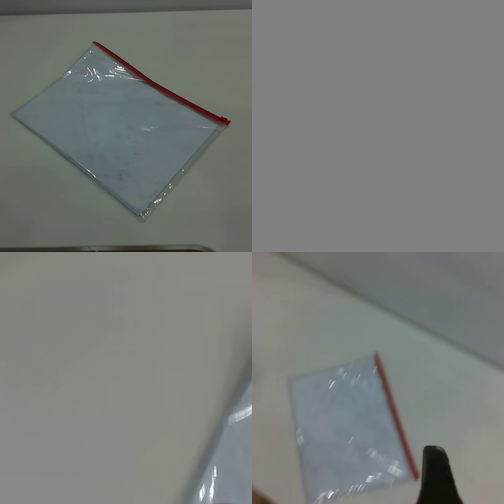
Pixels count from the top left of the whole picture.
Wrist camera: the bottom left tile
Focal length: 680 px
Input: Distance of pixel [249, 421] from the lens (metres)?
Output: 0.653
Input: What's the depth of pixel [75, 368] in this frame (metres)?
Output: 0.677
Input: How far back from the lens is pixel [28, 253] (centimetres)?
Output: 71.3
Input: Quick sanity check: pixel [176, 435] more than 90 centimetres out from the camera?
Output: No
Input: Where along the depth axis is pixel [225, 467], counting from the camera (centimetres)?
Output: 64.6
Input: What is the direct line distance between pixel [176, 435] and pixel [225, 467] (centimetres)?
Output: 5.6
